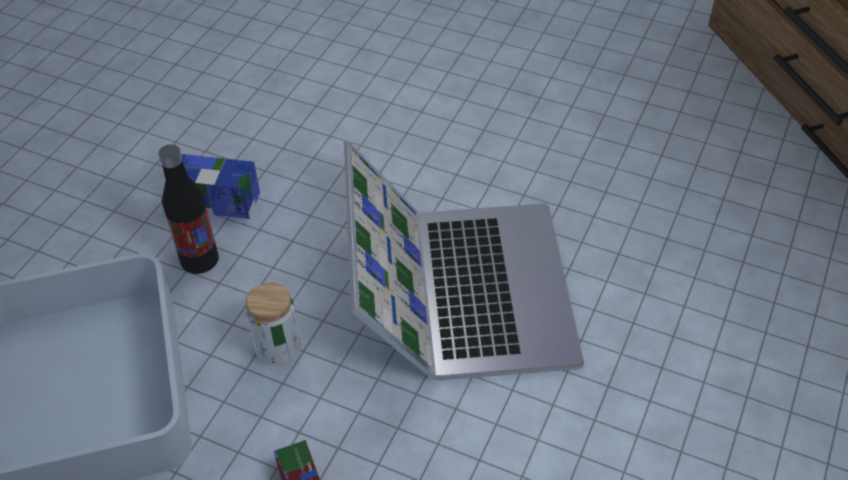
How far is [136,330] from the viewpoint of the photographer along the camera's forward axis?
4.942ft

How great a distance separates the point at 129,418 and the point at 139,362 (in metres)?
0.09

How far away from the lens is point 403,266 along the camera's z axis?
4.901 ft

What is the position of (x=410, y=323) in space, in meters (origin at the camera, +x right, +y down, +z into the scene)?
(-0.019, 0.117, 1.430)

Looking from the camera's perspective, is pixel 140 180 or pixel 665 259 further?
pixel 140 180

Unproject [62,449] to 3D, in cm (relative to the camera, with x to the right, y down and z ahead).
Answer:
(-48.6, 28.2, 137.6)

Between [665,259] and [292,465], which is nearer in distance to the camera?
[292,465]

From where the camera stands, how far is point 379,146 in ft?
5.78

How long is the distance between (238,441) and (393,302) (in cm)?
28.1

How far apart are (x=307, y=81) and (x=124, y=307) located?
57.3 centimetres

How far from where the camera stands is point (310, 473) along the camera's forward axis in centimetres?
130.5

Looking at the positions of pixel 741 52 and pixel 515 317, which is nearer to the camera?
pixel 515 317

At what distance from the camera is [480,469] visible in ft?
4.42

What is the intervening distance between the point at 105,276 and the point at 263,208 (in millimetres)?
285

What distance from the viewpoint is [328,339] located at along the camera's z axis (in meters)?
1.49

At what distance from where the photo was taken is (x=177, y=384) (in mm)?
1360

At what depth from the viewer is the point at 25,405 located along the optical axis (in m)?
1.42

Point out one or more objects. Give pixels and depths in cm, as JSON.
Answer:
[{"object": "bottle", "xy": [187, 215], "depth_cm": 148.3}, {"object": "jar", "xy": [273, 323], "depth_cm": 139.1}]
